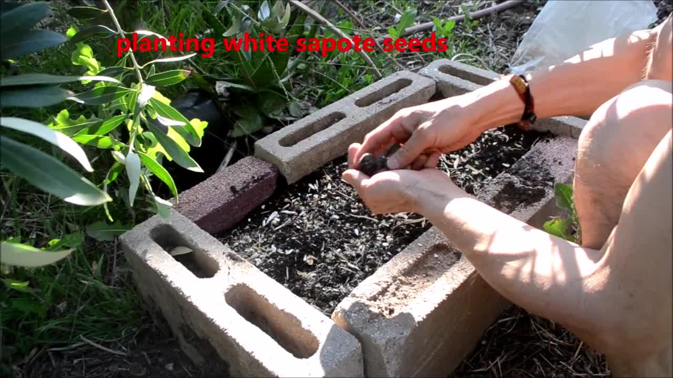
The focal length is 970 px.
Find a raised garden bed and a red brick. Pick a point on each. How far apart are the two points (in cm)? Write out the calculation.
Raised garden bed: at (345, 228), depth ~ 150.7 cm
Red brick: at (228, 194), depth ~ 150.0 cm
Offset in the image plane ~ 18.8 cm
Depth offset = 150.7 - 150.0 = 0.7 cm
Distance = sqrt(offset in the image plane**2 + depth offset**2) = sqrt(18.8**2 + 0.7**2) = 18.8 cm
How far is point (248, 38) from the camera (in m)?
1.695
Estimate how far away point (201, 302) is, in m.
1.288
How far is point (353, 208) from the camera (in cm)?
154.4
